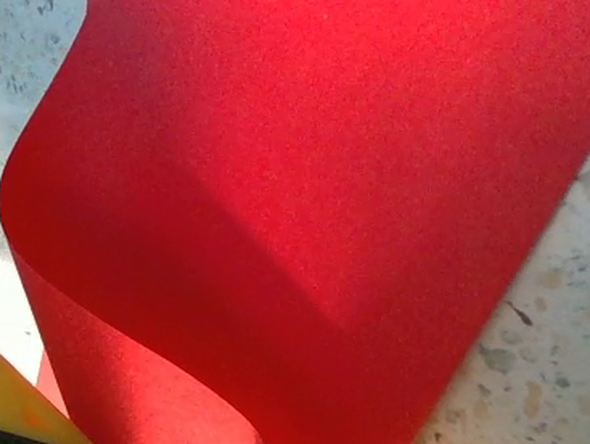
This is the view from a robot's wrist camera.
Question: Quick one: the surface at <325, 441> or the surface at <584, 205>, which is farther out from the camera?
1) the surface at <584, 205>
2) the surface at <325, 441>
Answer: 2

Question: Please tell me the depth of the paper at <388, 111> as seen from the camera.
1) 37 cm
2) 18 cm
3) 79 cm
4) 8 cm
Answer: 4

Question: How far is the surface at <574, 108> from me, looking through this camera?
1) 7 cm
2) 4 cm
Answer: 1

Question: What depth would a depth sensor at the camera report for the surface at <467, 172>?
1) 8 cm
2) 5 cm
Answer: 1

Question: Camera distance of the surface at <314, 235>?
1) 5 cm
2) 10 cm
Answer: 2

